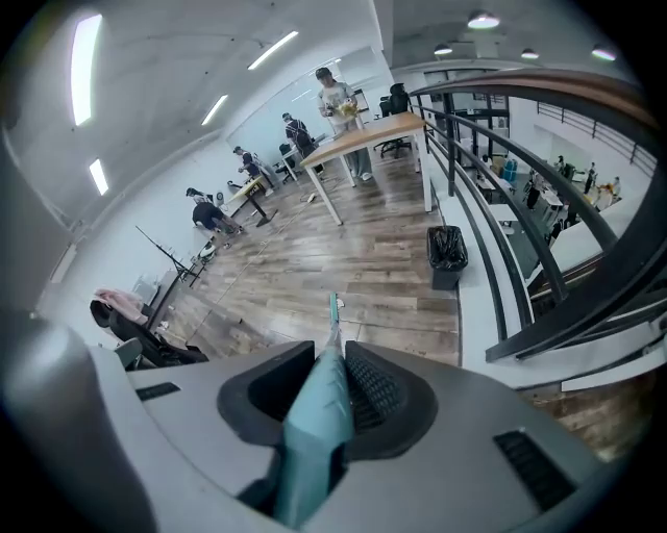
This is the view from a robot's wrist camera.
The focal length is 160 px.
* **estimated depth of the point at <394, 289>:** 1.01 meters
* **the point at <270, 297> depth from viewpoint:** 1.49 meters
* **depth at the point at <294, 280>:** 1.49 meters
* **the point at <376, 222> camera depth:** 1.50 meters
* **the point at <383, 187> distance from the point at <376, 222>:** 0.71 meters
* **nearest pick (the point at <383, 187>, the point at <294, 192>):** The point at <383, 187>
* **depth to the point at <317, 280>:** 1.36 meters
